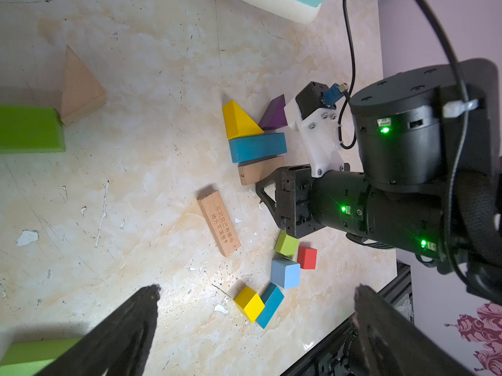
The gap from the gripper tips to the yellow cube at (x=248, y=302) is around 194mm.
